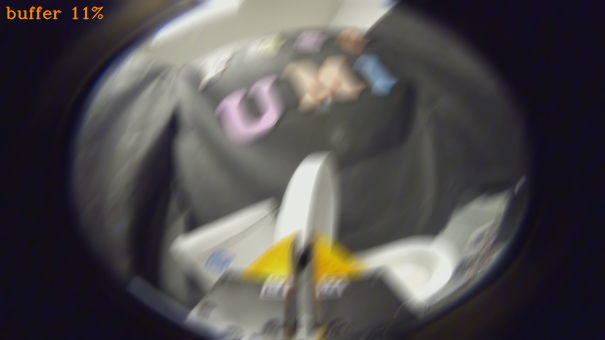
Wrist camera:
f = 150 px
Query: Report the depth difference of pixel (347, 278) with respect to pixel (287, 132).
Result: -57.7 centimetres
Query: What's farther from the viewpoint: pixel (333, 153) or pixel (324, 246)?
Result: pixel (333, 153)
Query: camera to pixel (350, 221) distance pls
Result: 65.2 centimetres
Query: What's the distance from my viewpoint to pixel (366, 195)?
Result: 65.9 centimetres
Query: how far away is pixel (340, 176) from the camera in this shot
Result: 65.3 centimetres
